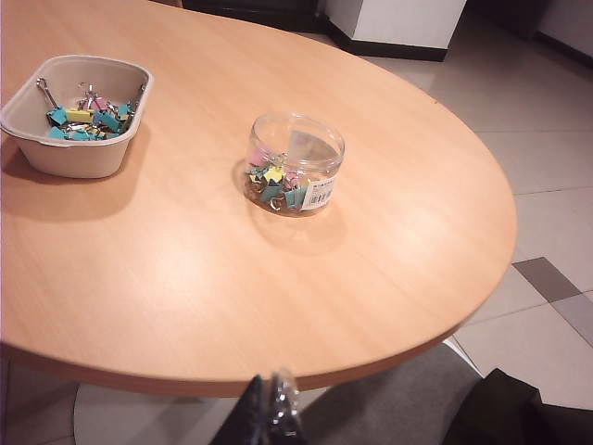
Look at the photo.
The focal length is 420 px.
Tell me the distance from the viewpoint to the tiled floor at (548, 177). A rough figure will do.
233 centimetres
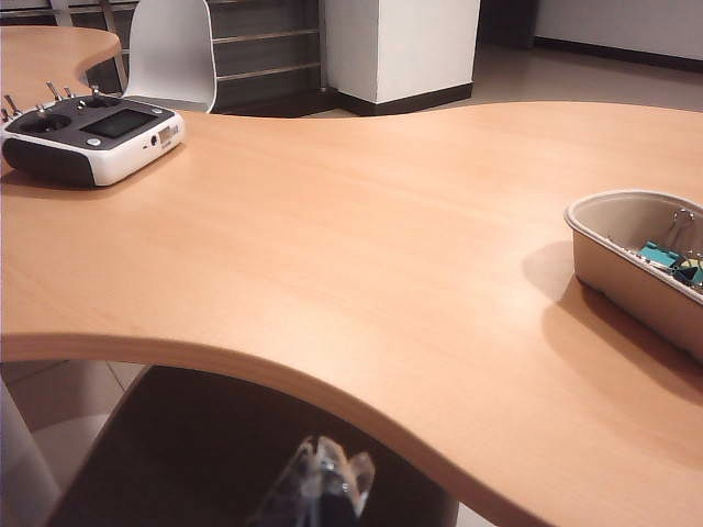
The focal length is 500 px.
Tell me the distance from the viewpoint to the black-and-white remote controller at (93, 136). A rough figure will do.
53 centimetres
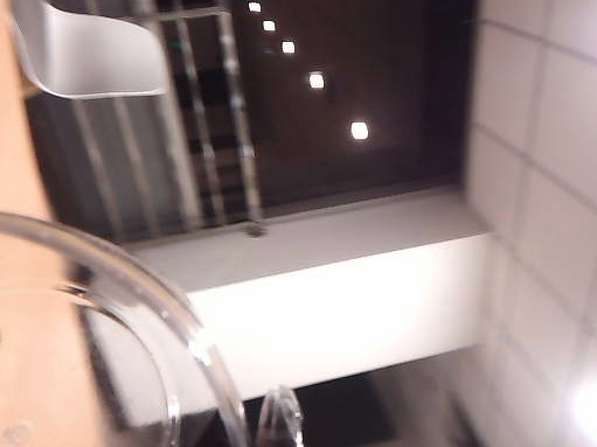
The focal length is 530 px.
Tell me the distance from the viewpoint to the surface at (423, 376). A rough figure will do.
432 centimetres
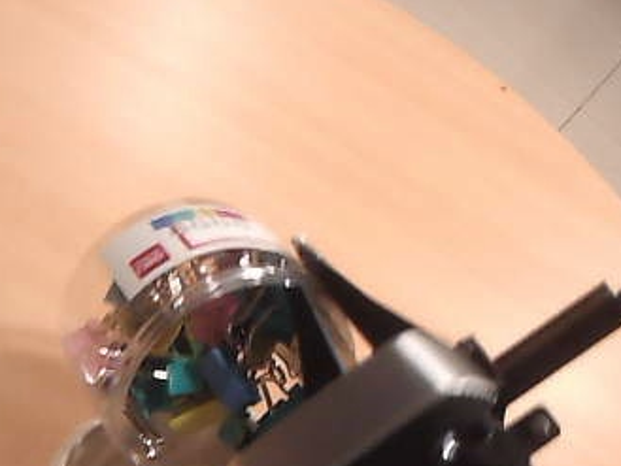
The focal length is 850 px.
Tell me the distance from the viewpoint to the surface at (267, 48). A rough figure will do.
69 centimetres
